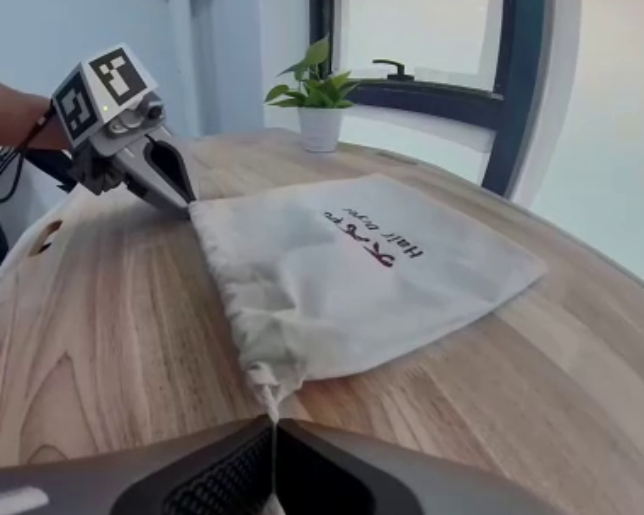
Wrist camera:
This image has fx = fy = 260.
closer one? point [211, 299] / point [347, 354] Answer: The nearer one is point [347, 354].
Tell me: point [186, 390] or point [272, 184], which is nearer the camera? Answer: The nearer one is point [186, 390].
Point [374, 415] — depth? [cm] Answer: Close to 10.9 cm.
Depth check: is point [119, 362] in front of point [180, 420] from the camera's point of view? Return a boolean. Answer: False
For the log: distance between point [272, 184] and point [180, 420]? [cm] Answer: I'd say 33.3 cm.
